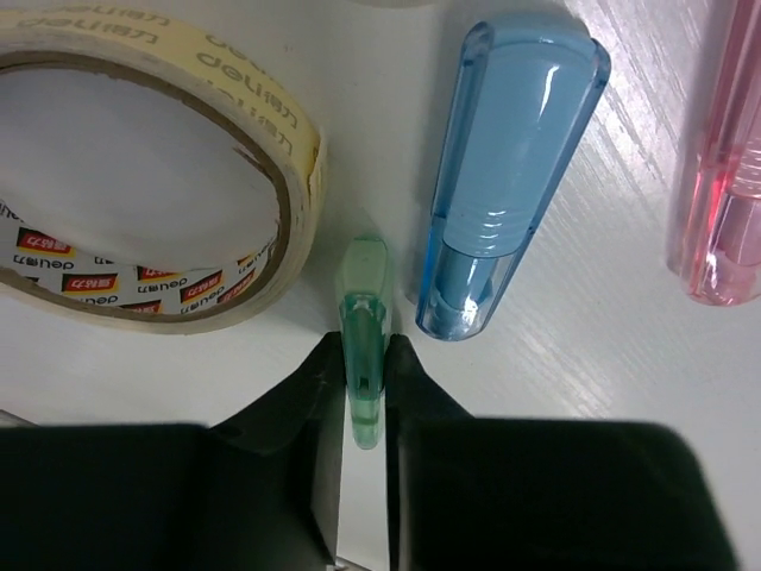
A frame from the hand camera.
The photo places the translucent teal stubby stick at a depth of one hundred fifteen millimetres.
The estimated width of the translucent teal stubby stick is eleven millimetres.
